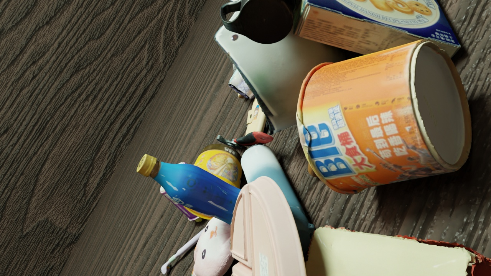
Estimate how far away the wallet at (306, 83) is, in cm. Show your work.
Opposite edges: (322, 62), (307, 171)
Real span parallel to the image plane ≈ 14.7 cm
Span in the image = √((322 − 307)² + (171 − 62)²) = 110 px
Focal length ≈ 350 px
Depth = focal length × real span / span in the image = 350 × 14.7 / 110 = 46.8 cm
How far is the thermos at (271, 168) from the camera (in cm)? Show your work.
Opposite edges: (249, 147), (306, 252)
Real span parallel to the image plane ≈ 18.1 cm
Span in the image = √((306 − 249)² + (252 − 147)²) = 119 px
Depth = focal length × real span / span in the image = 350 × 18.1 / 119 = 53.2 cm
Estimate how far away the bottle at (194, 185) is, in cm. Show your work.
Opposite edges: (139, 162), (234, 206)
Real span parallel to the image plane ≈ 16.5 cm
Span in the image = √((234 − 139)² + (206 − 162)²) = 105 px
Depth = focal length × real span / span in the image = 350 × 16.5 / 105 = 55.0 cm
